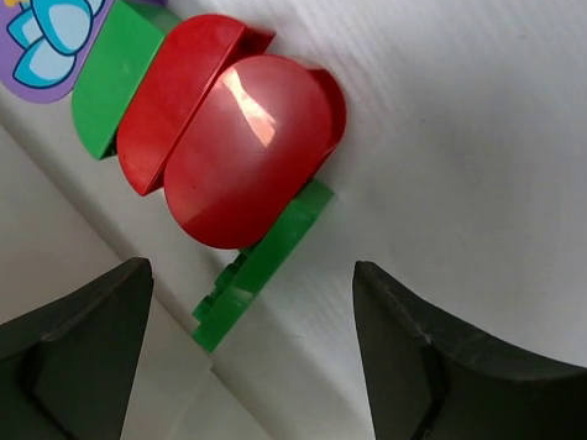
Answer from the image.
Prompt: If the green brick at (116, 77) should be pushed toward the red brick at (246, 157), do the fingers go on its left or right side in the camera image?
A) right
B) left
Response: B

Prompt: If you faced the camera, which of your ears, left or right, would be nearer to the green brick at (116, 77)?
A) left
B) right
Response: B

